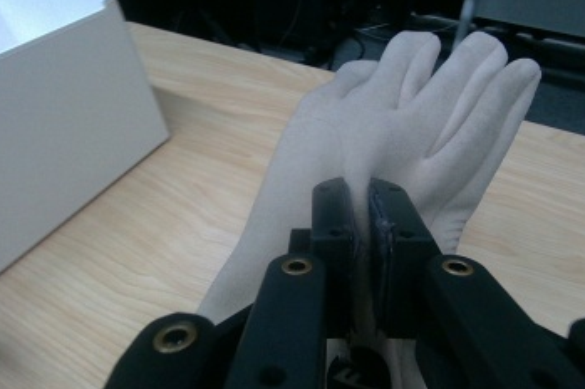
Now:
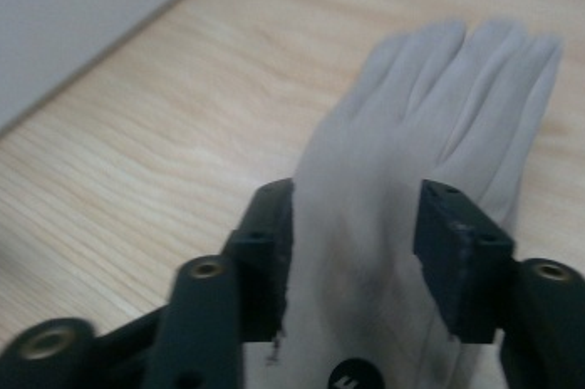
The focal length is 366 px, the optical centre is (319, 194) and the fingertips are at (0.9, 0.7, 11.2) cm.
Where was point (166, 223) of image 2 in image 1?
[125, 331]
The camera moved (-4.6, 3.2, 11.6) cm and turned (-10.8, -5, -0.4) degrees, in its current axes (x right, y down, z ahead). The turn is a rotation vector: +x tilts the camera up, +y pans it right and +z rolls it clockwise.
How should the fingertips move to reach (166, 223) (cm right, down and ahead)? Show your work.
Match in image 1: (125, 331)
Lens distortion: small
Corrected for the turn = (125, 331) rotated by (10.8, 5, 0.4) degrees = (172, 252)
Parallax in y = 252 − 223 = 29 px
Pixels from centre = 252 − 194 = 58 px
Depth = (focal length × move down − pixels from centre × move ahead) / parallax = (366 × 3.2 − 58 × 11.6) / 29 = (1171.2 − 672.8) / 29 = 498.4 / 29 = 17.2 cm
Right of the camera = (x − centre x) × depth / focal length = (166 − 319) × 17.2 / 366 = -7.2 cm
Down from the camera = (y − centre y) × depth / focal length = (223 − 194) × 17.2 / 366 = 1.4 cm
Offset = (right, down, depth) − fingertips = (-7.2, 1.4, 17.2) − (0.9, 0.7, 11.2) = (-8.1, 0.7, 6.0) cm
Between the fingers? no
